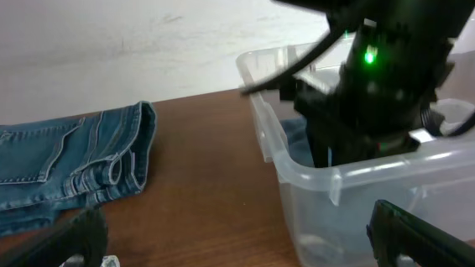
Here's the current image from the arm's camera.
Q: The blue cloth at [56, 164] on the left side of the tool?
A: Yep
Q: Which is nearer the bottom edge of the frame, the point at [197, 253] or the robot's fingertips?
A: The point at [197, 253] is closer to the bottom edge than the robot's fingertips.
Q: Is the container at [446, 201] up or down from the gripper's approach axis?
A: It's down in the gripper's frame.
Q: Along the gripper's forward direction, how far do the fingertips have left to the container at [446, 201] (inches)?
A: It's 3.4 inches.
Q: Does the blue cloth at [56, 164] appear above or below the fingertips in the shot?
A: The blue cloth at [56, 164] appears above the fingertips in the shot.
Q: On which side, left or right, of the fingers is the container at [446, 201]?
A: Right, no doubt.
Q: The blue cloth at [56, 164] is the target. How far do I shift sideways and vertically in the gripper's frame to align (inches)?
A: Shift 9.9 inches left and 5.7 inches down.
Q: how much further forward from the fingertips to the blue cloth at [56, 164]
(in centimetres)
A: 23.3 centimetres or so.
